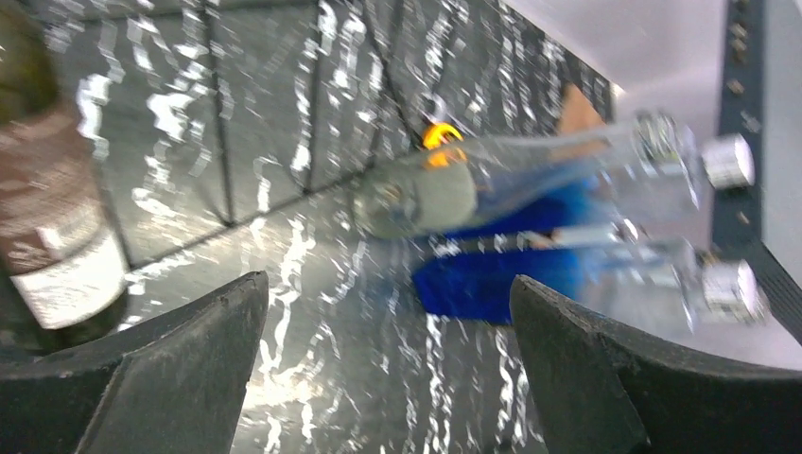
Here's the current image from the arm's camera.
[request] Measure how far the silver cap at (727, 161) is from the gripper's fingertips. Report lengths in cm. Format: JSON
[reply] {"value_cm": 29.8}
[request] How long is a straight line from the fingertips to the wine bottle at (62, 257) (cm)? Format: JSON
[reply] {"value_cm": 18.7}
